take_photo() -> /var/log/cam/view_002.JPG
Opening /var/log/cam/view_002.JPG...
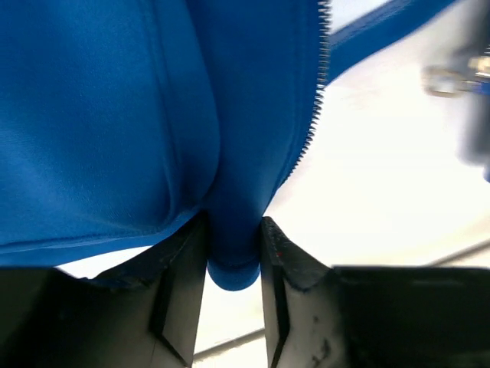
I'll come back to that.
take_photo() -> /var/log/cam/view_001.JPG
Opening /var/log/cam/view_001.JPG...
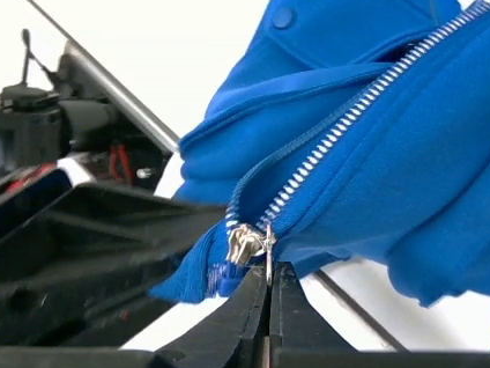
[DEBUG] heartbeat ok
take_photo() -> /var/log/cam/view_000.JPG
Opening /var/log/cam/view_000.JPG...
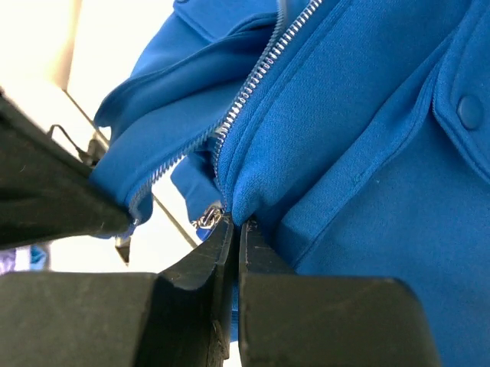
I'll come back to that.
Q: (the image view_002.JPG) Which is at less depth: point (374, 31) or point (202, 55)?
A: Point (202, 55).
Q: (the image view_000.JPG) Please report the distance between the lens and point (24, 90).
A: About 600 millimeters.
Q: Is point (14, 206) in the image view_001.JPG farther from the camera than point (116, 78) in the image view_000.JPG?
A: No.
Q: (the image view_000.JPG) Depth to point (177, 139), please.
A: About 137 millimeters.
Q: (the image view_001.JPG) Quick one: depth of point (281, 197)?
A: About 140 millimeters.
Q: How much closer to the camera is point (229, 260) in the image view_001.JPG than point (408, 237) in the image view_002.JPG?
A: 129 millimeters.
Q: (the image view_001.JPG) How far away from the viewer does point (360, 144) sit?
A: About 138 millimeters.
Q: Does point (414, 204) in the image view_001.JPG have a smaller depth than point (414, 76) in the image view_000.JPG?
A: No.
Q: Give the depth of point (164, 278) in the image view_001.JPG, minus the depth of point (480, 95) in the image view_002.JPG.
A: -50 millimeters.
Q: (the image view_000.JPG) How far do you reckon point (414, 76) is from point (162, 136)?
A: About 116 millimeters.
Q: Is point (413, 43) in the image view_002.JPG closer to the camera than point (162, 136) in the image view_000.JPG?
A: No.
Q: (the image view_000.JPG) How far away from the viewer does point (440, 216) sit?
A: About 137 millimeters.
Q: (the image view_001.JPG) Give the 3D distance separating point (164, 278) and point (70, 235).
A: About 42 millimeters.
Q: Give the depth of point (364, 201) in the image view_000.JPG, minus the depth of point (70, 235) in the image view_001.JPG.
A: -36 millimeters.
